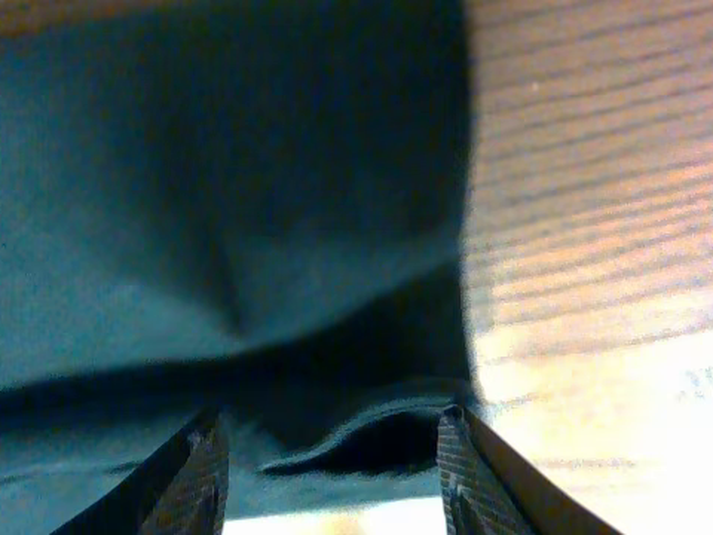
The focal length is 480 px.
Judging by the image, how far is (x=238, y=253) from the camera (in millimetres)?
112

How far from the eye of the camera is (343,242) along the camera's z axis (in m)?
0.113

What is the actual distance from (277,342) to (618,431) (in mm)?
121

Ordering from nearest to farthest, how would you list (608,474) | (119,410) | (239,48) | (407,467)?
(239,48), (119,410), (407,467), (608,474)

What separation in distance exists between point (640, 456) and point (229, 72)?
0.184m

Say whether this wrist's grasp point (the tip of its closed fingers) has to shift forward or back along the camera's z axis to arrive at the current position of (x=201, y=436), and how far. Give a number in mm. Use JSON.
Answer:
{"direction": "back", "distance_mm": 19}

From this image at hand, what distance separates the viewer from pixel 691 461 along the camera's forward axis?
181 mm

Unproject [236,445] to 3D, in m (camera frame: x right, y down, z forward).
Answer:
(-0.036, 0.053, 0.142)

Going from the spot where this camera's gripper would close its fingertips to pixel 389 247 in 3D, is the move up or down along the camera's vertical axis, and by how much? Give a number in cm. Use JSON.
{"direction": "up", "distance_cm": 3.9}

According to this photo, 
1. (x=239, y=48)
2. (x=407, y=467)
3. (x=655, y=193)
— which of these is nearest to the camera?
(x=239, y=48)

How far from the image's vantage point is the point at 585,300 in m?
0.130

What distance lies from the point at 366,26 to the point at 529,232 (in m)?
0.060

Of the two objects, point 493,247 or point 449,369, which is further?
point 449,369

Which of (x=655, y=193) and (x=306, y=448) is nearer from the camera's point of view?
(x=655, y=193)

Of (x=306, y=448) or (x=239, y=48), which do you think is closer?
(x=239, y=48)

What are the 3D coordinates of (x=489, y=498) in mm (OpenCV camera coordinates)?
(18, 32, 68)

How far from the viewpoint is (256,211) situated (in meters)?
0.106

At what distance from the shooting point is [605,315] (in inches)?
5.28

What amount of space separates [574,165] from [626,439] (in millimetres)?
111

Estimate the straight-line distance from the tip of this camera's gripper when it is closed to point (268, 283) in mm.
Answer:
41

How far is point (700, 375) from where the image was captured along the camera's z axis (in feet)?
0.503

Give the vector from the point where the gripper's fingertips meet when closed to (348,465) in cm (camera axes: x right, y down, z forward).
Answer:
(0.3, 2.9, 5.9)

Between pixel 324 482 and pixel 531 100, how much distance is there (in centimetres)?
12.9

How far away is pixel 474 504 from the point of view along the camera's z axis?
0.076 metres

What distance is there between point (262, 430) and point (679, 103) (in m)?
0.130

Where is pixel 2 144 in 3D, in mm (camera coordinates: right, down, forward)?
(-70, -24, 91)

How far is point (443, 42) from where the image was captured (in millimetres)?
90
